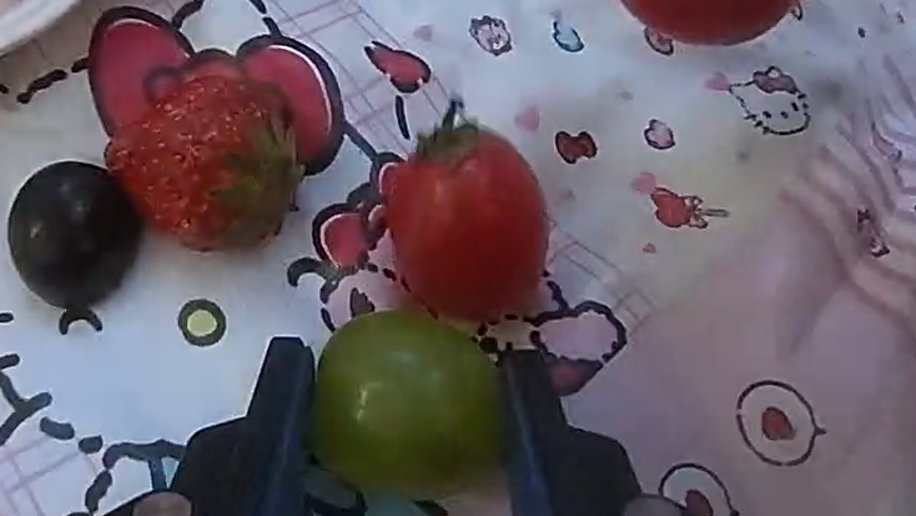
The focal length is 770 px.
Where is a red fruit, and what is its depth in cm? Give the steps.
Location: (468, 224)
Endpoints: (441, 126), (493, 323)
Apparent size = √((493 − 441)² + (323 − 126)²) = 204 px
True size ≈ 3.4 cm
Depth = focal length × true size ÷ apparent size = 770 × 3.4 ÷ 204 = 12.8 cm
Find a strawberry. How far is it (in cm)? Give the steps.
Location: (206, 161)
Endpoints: (164, 234), (259, 81)
Apparent size = √((259 − 164)² + (234 − 81)²) = 180 px
True size ≈ 3.1 cm
Depth = focal length × true size ÷ apparent size = 770 × 3.1 ÷ 180 = 13.3 cm
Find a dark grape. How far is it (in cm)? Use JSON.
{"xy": [71, 233], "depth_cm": 13.1}
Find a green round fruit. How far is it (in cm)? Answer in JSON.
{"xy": [406, 411], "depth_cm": 10.8}
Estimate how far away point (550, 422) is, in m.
0.097
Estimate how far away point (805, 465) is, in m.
0.124
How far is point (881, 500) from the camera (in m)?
0.120
